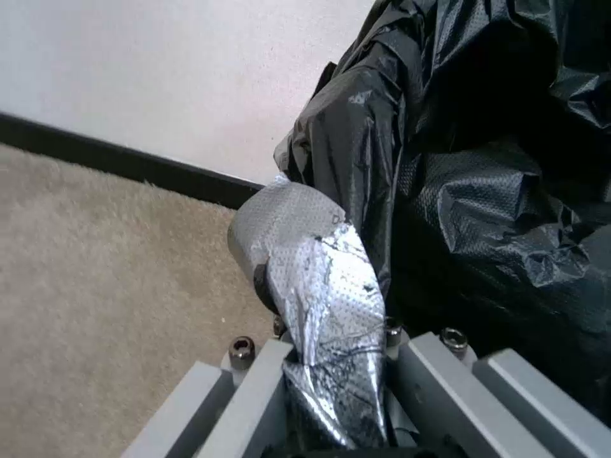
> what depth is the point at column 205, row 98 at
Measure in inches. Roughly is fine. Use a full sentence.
The image puts the point at column 205, row 98 at a depth of 19 in.
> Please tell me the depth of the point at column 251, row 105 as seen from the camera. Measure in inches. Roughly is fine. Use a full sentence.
Seen from the camera, the point at column 251, row 105 lies at a depth of 19 in.
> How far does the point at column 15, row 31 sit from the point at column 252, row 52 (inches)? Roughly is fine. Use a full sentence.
The straight-line distance between the point at column 252, row 52 and the point at column 15, row 31 is 14 in.
